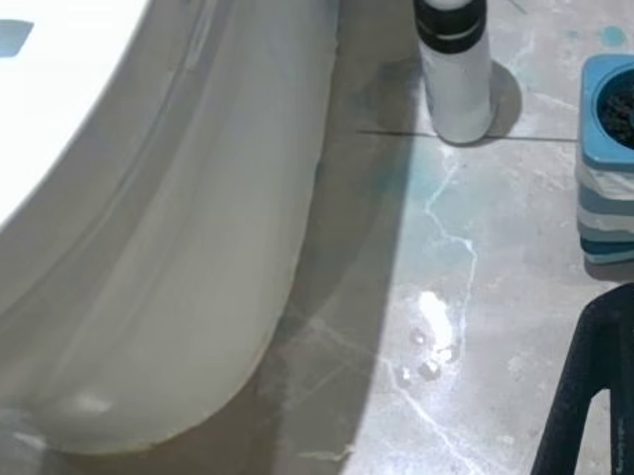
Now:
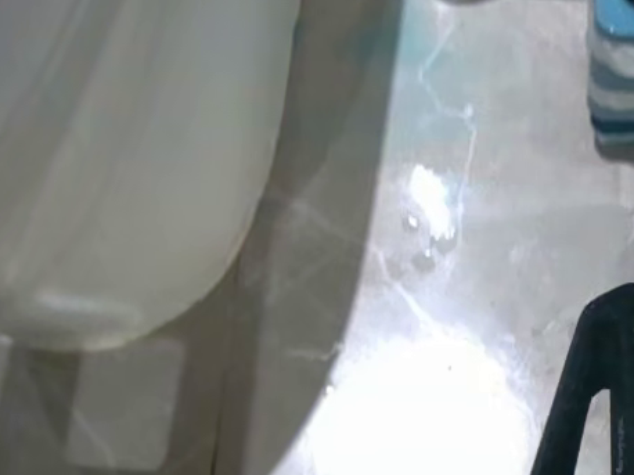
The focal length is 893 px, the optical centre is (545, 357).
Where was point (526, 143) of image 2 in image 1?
[523, 265]
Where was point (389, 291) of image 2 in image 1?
[397, 398]
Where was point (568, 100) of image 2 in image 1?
[559, 227]
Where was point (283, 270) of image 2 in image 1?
[299, 380]
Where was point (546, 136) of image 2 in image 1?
[540, 259]
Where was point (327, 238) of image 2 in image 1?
[341, 351]
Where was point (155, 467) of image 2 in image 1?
out of view
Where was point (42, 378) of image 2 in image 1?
out of view
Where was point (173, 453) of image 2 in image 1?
out of view
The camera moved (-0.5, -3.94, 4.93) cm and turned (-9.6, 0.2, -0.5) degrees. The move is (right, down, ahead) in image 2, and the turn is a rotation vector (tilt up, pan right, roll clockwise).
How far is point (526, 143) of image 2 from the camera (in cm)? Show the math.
Match in image 1: (523, 265)
Lens distortion: small
Corrected for the turn = (523, 265) rotated by (9.6, -0.2, 0.5) degrees = (521, 109)
Disparity in y = 109 - 143 = -34 px
Pixels from centre = 109 - 357 = -248 px
Depth = (focal length * move down - pixels from centre * move ahead) / disparity = (893 * (-3.94) - (-248) * 4.93) / (-34) = (-3518.42 - (-1222.64)) / (-34) = -2295.78 / (-34) = 67.5 cm
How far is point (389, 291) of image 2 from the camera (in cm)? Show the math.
Match in image 1: (397, 398)
Lens distortion: small
Corrected for the turn = (397, 398) rotated by (9.6, -0.2, 0.5) degrees = (393, 246)
Disparity in y = 246 - 291 = -45 px
Pixels from centre = 246 - 357 = -111 px
Depth = (focal length * move down - pixels from centre * move ahead) / disparity = (893 * (-3.94) - (-111) * 4.93) / (-45) = (-3518.42 - (-547.23)) / (-45) = -2971.19 / (-45) = 66.0 cm
